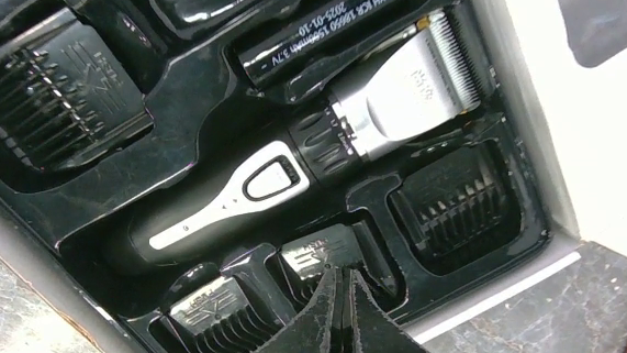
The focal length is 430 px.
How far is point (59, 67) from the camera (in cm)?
15.4
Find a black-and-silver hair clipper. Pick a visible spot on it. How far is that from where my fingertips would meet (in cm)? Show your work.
Where the fingertips would meet: pixel (343, 280), depth ≈ 14.9 cm
Black-and-silver hair clipper: pixel (415, 84), depth ≈ 17.5 cm
Ahead = object depth - fingertip depth = 17.5 - 14.9 = 2.6 cm
Right of the fingertips ≈ 2.9 cm
Down from the fingertips ≈ -7.6 cm
Total distance = sqrt(ahead^2 + right^2 + down^2) = sqrt(2.6^2 + 2.9^2 + (-7.6)^2) = 8.5 cm
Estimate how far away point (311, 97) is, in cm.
16.7
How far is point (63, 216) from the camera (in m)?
0.168
